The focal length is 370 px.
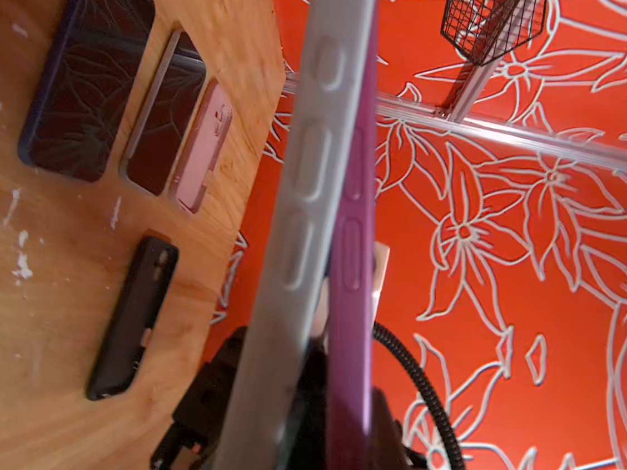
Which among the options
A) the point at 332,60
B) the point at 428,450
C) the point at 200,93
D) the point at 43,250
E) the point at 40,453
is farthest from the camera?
the point at 428,450

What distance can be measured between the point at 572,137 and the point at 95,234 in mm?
917

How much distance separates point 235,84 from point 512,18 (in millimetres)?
423

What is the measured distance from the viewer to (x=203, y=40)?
417 millimetres

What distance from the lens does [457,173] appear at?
818 millimetres

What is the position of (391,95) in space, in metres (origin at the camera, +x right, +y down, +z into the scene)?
(0.183, -0.303, 0.831)

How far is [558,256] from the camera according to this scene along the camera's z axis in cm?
76.9

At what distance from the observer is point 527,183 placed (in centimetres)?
80.6

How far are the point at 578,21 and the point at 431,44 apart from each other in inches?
9.09

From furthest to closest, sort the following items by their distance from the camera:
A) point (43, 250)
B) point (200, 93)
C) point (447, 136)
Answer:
point (447, 136), point (200, 93), point (43, 250)

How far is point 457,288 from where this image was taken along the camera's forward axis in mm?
768

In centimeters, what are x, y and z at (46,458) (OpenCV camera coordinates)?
(-21.8, 17.0, 34.4)

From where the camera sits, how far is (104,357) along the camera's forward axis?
38.0 cm

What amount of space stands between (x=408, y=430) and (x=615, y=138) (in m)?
0.712

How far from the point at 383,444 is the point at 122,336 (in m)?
0.382

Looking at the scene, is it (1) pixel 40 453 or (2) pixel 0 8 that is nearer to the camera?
(2) pixel 0 8

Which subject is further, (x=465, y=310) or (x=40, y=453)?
(x=465, y=310)

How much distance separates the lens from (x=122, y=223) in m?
0.358

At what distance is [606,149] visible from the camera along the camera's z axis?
0.787 meters

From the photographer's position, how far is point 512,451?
0.703 metres

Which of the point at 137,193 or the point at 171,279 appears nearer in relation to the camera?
the point at 137,193

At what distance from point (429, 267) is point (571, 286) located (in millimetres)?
296

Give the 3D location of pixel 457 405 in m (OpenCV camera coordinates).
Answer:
(0.278, 0.299, 0.724)
